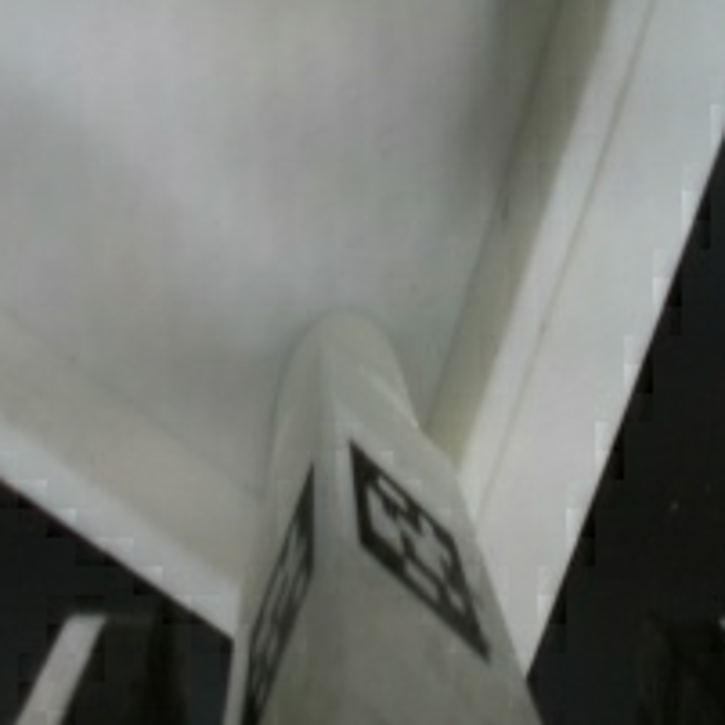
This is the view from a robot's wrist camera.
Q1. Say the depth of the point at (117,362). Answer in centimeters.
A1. approximately 13.3 centimeters

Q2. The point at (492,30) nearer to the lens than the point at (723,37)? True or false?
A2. false

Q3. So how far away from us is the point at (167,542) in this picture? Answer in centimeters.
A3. approximately 11.4 centimeters

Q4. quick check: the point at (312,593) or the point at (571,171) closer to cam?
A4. the point at (312,593)

